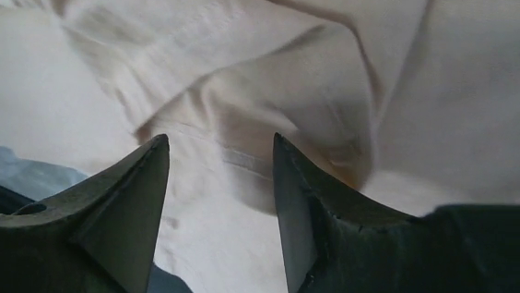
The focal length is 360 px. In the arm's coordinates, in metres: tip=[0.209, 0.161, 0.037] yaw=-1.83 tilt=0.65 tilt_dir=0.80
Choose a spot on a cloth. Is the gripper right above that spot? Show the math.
Cloth: pixel (338, 15)
Where the gripper would land: (246, 118)
Gap right in the image ≈ 0.032 m
Gap up in the image ≈ 0.053 m
Image right, in the arm's axes = (cos(yaw), sin(yaw)) = (cos(-1.83), sin(-1.83)) = (-0.256, -0.967)
Image up, in the arm's axes = (-sin(yaw), cos(yaw)) = (0.967, -0.256)
Move = gap right × image right + gap up × image up = 0.032 × (-0.256, -0.967) + 0.053 × (0.967, -0.256) = (0.043, -0.045) m
Goal = tip + move = (0.209, 0.161) + (0.043, -0.045) = (0.252, 0.116) m
Length of the move = √(0.043² + (-0.045)²) = 0.062 m
Lined up (within 0.02 m)? 0.062 ≥ 0.02, so no
